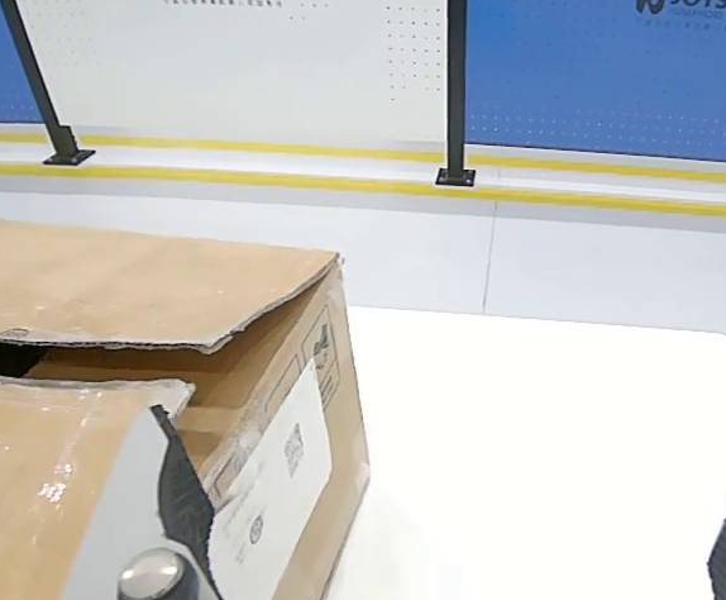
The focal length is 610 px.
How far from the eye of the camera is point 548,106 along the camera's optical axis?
2102mm

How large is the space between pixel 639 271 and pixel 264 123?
144.1cm

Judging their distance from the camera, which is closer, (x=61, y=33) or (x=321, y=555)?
(x=321, y=555)

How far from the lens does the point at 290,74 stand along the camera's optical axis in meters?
2.249

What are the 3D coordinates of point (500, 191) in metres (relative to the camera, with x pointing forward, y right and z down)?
(2.153, 0.463, -0.355)

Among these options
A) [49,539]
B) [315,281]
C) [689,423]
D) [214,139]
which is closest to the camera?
[49,539]

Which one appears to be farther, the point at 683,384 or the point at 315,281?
the point at 683,384

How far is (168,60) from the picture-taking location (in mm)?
2317

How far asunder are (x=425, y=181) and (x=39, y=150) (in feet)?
4.819

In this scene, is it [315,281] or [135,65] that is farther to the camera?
[135,65]

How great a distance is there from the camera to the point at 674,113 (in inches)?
78.45

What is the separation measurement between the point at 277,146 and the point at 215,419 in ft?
7.537

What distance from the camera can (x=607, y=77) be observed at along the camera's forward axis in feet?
6.517

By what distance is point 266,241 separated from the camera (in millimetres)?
1979

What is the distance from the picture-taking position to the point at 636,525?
0.332 meters

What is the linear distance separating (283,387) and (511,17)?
200.1 centimetres

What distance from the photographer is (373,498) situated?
1.241ft

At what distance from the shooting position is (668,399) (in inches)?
16.08

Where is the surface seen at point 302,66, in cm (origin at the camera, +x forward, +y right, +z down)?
(222.2, -20.9, -76.7)

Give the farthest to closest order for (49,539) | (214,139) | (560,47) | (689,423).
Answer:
(214,139), (560,47), (689,423), (49,539)

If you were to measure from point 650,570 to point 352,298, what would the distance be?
4.613ft

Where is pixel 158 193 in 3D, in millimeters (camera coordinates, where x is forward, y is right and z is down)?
(2285, -683, -333)

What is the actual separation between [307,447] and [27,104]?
8.728 feet
